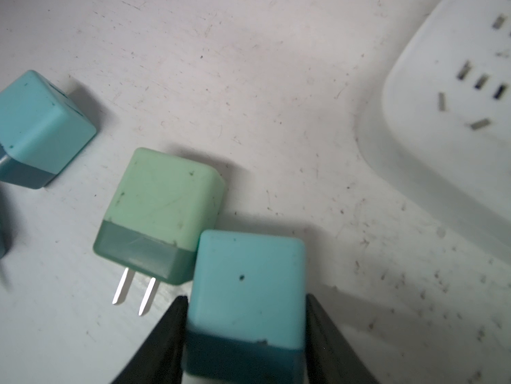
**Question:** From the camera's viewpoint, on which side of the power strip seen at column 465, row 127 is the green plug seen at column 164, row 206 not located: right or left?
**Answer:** Right.

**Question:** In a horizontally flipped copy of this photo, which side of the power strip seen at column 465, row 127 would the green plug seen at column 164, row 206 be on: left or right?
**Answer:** Right.

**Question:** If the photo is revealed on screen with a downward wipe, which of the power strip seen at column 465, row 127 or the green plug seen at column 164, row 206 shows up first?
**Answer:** The power strip.

